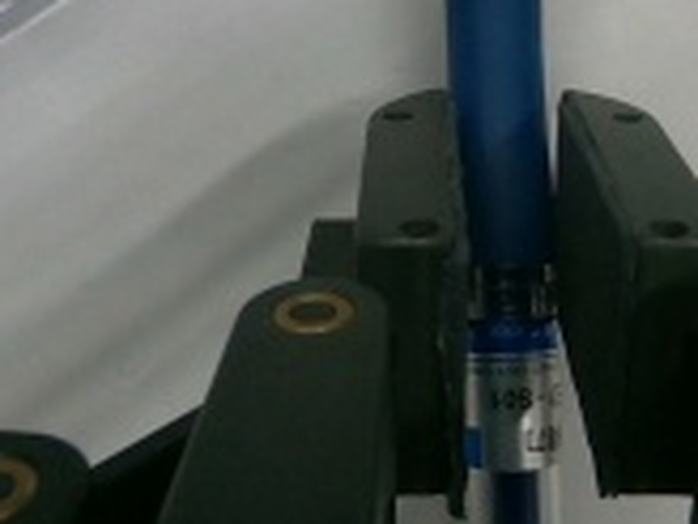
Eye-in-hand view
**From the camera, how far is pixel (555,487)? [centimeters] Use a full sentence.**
From the look of it, pixel (555,487) is 9.9 centimetres from the camera.

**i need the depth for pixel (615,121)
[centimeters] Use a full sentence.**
From the look of it, pixel (615,121) is 9.2 centimetres from the camera.

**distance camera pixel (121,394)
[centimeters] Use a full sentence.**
In this image, the depth of pixel (121,394) is roughly 11.4 centimetres.

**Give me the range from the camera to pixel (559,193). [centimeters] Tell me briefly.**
Pixel (559,193) lies at roughly 9.6 centimetres from the camera.

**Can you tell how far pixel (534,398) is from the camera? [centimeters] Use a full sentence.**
Seen from the camera, pixel (534,398) lies at a depth of 9.7 centimetres.

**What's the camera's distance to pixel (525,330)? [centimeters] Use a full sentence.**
The estimated depth of pixel (525,330) from the camera is 9.7 centimetres.

